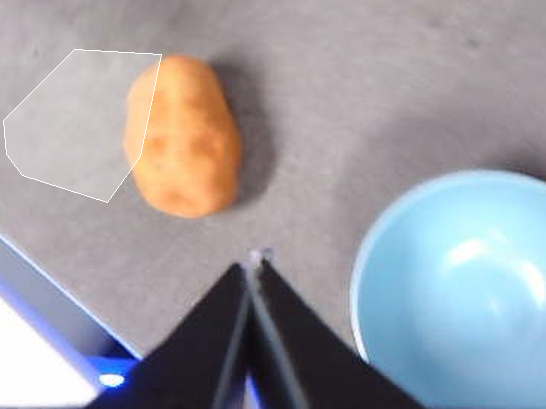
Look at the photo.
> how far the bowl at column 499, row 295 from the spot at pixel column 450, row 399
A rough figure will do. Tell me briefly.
~6 cm
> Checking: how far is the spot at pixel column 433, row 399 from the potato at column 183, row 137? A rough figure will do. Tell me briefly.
Around 18 cm.
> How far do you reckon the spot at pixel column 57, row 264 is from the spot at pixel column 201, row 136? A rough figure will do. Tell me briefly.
About 14 cm apart.
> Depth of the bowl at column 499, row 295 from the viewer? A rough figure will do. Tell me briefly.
35 cm or so.
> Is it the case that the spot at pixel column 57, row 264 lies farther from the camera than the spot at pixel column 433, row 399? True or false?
true
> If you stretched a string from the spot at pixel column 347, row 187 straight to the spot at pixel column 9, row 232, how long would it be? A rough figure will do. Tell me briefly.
About 22 cm apart.
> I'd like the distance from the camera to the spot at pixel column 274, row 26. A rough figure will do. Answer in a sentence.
It's 41 cm away.
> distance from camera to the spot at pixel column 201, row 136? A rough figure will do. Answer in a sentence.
The spot at pixel column 201, row 136 sits about 36 cm away.
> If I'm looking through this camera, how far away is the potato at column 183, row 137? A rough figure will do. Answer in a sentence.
I'd estimate 36 cm.
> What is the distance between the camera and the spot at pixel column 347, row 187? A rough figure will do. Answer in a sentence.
Its depth is about 38 cm.
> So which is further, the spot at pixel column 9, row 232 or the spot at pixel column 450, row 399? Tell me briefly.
The spot at pixel column 9, row 232.
